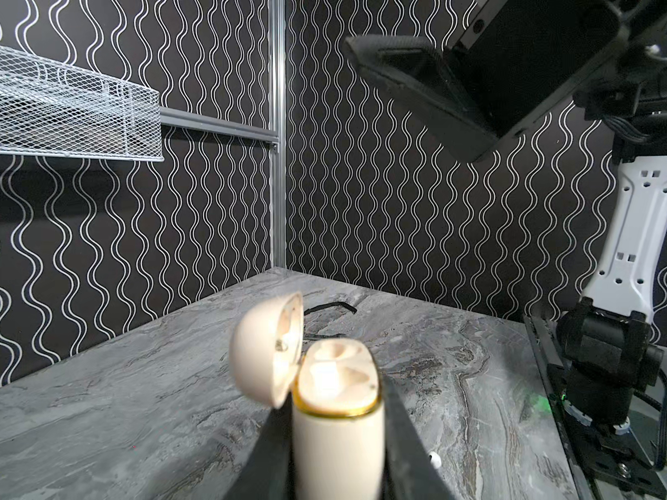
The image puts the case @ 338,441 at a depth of 6.0 centimetres.
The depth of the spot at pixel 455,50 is 14.7 centimetres.
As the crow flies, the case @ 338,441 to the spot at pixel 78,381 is 55.5 centimetres.
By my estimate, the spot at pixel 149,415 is 38.6 centimetres from the camera.
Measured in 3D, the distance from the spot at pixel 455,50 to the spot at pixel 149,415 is 49.6 centimetres.
